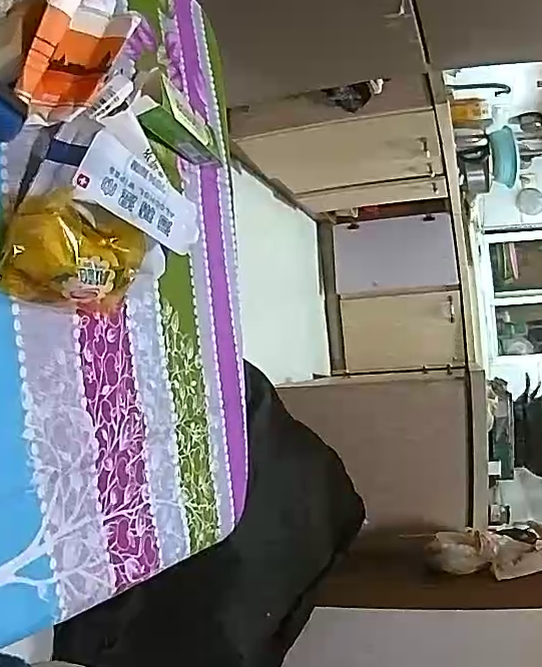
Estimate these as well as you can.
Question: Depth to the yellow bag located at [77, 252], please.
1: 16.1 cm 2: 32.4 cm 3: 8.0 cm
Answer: 2

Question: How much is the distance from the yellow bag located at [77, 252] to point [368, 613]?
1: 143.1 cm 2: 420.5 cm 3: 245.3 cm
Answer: 1

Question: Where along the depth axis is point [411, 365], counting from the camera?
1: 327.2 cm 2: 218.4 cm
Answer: 1

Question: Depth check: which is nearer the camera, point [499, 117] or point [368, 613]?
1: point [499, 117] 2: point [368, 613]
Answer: 2

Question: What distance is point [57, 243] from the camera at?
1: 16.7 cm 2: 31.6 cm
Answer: 2

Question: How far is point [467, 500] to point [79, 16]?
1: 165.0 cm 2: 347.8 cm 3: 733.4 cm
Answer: 1

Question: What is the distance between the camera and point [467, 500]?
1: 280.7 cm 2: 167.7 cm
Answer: 2

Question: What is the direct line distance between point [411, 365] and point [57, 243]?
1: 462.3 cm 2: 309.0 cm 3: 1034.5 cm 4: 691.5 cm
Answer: 2

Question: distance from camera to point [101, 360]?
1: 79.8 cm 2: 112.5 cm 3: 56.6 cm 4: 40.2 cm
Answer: 4

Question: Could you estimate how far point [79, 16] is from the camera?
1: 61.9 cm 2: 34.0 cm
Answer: 2

